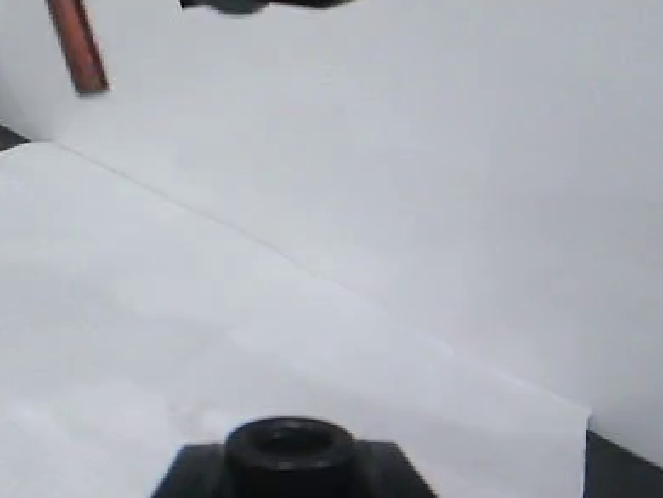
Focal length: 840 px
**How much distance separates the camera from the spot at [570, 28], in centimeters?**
Looks like 67.4 centimeters.

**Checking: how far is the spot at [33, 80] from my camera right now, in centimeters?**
Looks like 87.6 centimeters.

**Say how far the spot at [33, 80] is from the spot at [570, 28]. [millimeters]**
It's about 538 millimeters.

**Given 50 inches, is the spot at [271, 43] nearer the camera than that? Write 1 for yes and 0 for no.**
1

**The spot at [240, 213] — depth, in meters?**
It's about 0.822 meters away.

